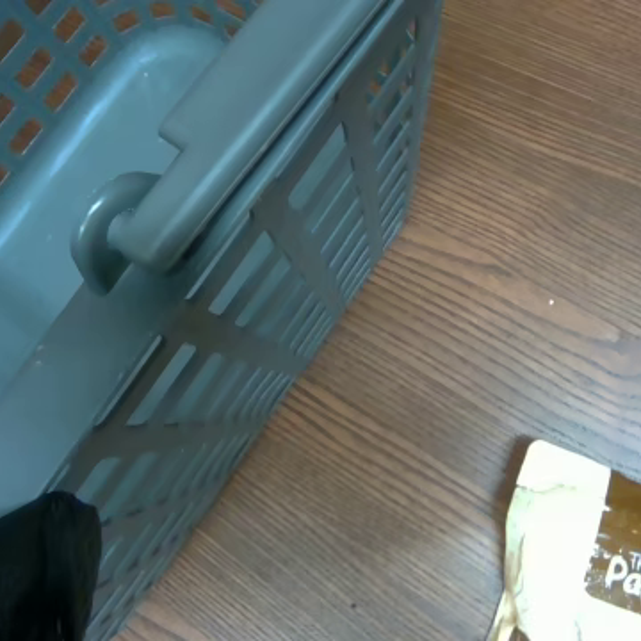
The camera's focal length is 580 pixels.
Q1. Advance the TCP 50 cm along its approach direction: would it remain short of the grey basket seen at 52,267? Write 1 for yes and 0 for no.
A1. 0

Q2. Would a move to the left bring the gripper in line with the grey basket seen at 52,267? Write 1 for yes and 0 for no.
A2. 1

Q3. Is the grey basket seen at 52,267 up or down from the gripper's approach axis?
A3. down

